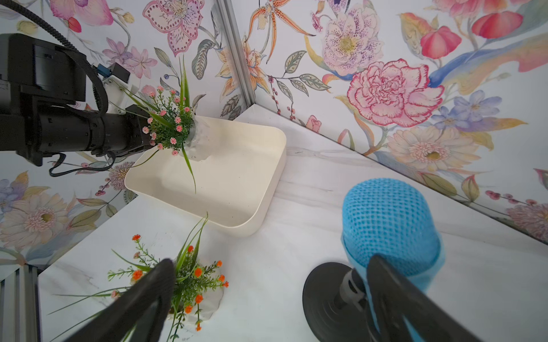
### From the wrist camera's point of view, how high or low is the potted gypsophila @ 197,278 relative to the gripper's aim? A rough figure will do.
down 143mm

### Which way is the potted gypsophila @ 197,278 from the gripper, left or right?
left

### What lateral and vertical jog brings the TCP onto the line toward the black stand @ 337,324? A rough figure will do.
right 104mm, down 241mm

### How far must the jaws travel forward to reach the level of the black stand @ 337,324? A rough figure will do.
roughly 94mm

### Is the gripper going to be short of the potted gypsophila @ 197,278 even after moving 200mm in the direction it points?
nope

